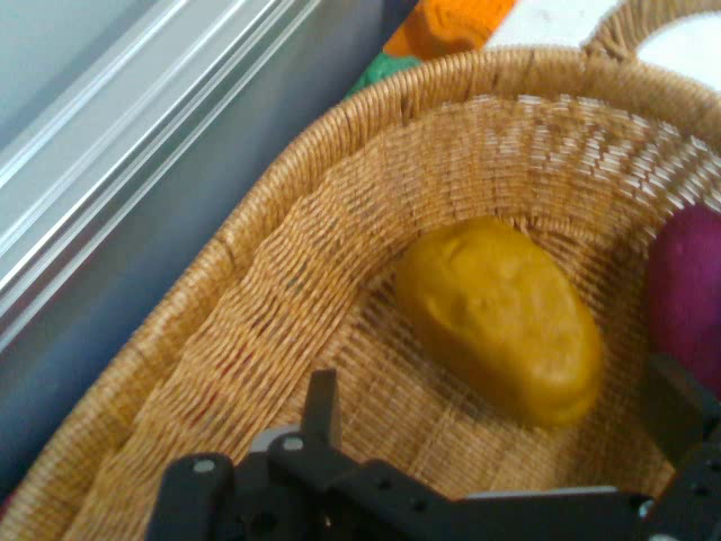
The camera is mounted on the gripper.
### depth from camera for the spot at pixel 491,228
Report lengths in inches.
Seen from the camera, the spot at pixel 491,228 lies at a depth of 10.9 in.

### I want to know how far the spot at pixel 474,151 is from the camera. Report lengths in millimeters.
The distance from the camera to the spot at pixel 474,151 is 309 mm.

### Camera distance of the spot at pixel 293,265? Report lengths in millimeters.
The depth of the spot at pixel 293,265 is 277 mm.

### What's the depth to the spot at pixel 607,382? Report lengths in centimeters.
The range from the camera to the spot at pixel 607,382 is 29.8 cm.

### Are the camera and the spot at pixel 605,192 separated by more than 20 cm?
yep

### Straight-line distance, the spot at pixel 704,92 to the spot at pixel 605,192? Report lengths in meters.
The distance from the spot at pixel 704,92 to the spot at pixel 605,192 is 0.058 m.

